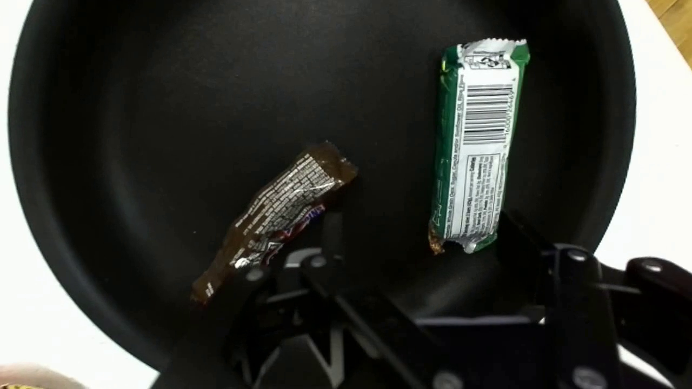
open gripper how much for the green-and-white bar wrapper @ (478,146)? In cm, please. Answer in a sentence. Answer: Measured across, the green-and-white bar wrapper @ (478,146) comes to 3.8 cm.
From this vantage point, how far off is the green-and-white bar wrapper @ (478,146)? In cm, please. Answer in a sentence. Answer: The green-and-white bar wrapper @ (478,146) is at a depth of 21.1 cm.
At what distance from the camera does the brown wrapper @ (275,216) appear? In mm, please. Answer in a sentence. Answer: The z-distance from the camera to the brown wrapper @ (275,216) is 202 mm.
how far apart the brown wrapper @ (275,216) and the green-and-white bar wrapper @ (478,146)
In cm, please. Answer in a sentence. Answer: A string stretched from the brown wrapper @ (275,216) to the green-and-white bar wrapper @ (478,146) would measure 11.3 cm.
